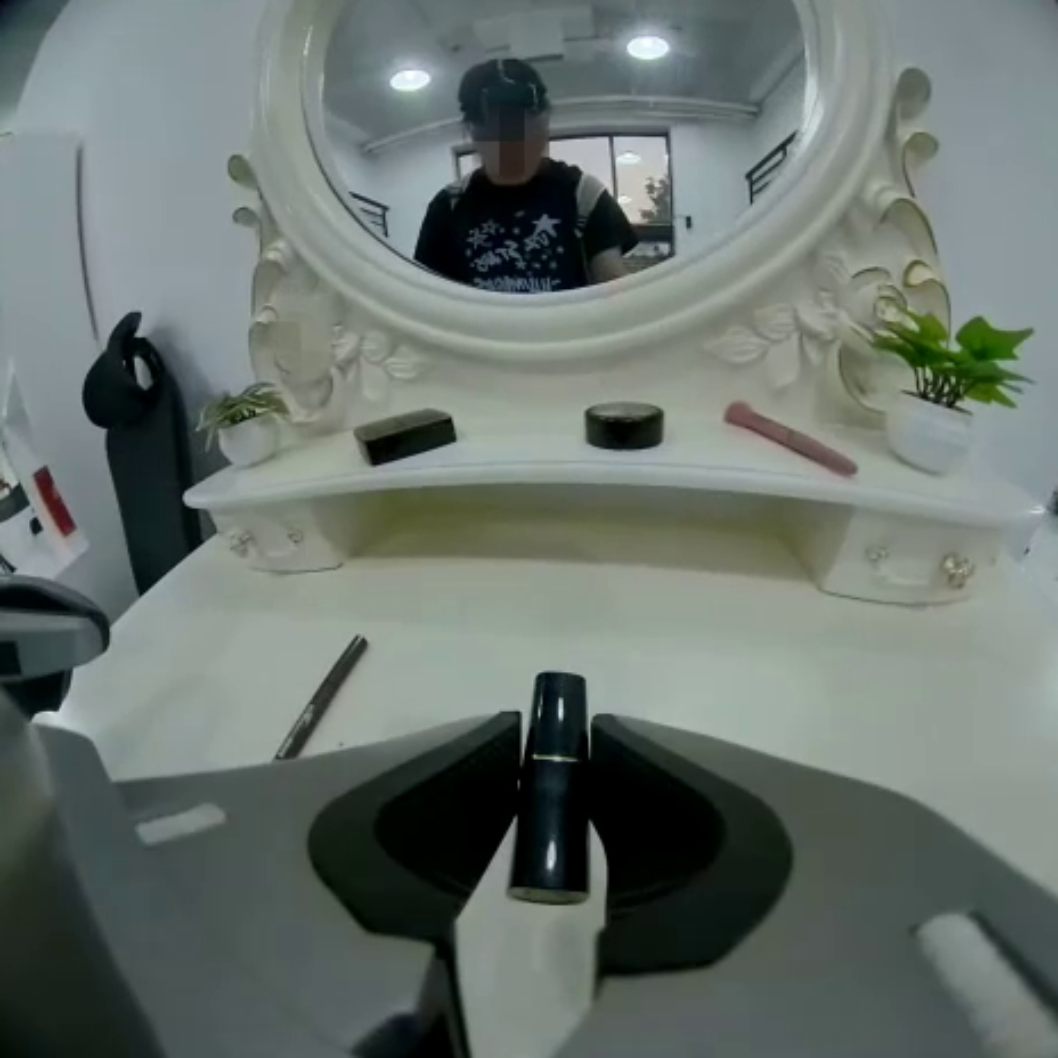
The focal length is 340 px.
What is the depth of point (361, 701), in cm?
16.8
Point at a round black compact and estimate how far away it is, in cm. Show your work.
Location: (623, 427)
Edge pixels: (584, 426), (662, 426)
Apparent span = 662 - 584 = 78 px
Actual span ≈ 4.6 cm
Distance = focal length * actual span / apparent span = 340 * 4.6 / 78 = 20.1 cm
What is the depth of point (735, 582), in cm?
22.7
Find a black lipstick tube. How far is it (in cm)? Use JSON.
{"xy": [552, 799], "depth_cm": 8.5}
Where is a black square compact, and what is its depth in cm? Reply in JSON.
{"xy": [402, 436], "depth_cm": 21.0}
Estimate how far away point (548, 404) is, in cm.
27.5
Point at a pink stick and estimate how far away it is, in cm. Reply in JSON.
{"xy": [790, 443], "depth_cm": 18.5}
